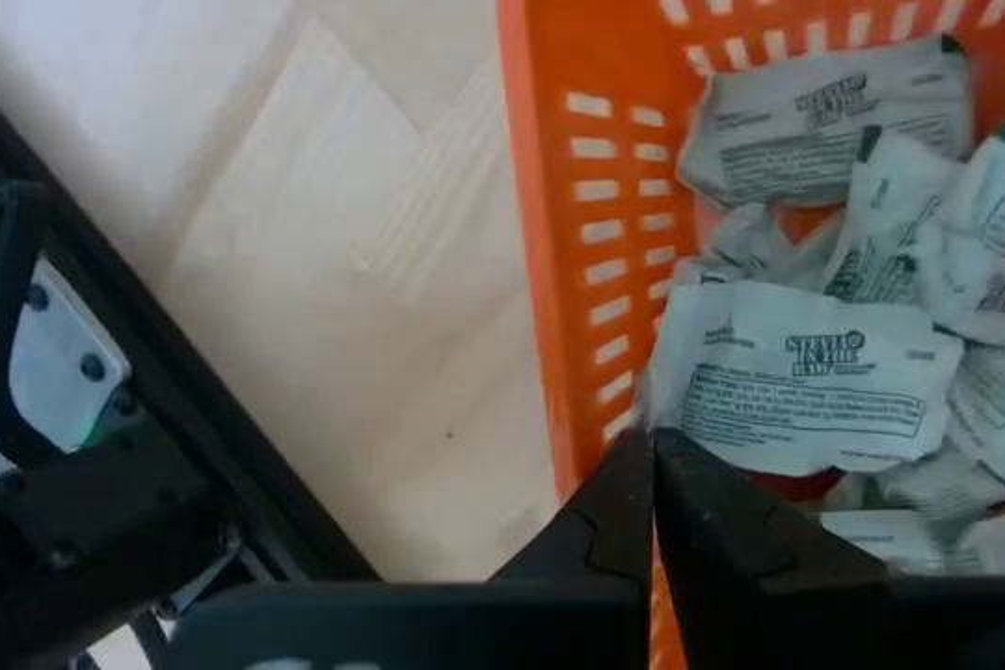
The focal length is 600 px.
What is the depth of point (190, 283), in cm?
20.4
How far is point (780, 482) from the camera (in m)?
0.130
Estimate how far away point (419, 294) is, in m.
0.173
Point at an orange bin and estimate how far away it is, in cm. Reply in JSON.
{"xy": [607, 58], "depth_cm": 10.4}
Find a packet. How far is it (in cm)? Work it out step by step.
Location: (784, 112)
Edge pixels: (812, 57), (836, 202)
Apparent span = √((836 - 812)² + (202 - 57)²) = 147 px
Actual span ≈ 2.8 cm
Depth = focal length · actual span / apparent span = 600 · 2.8 / 147 = 11.4 cm
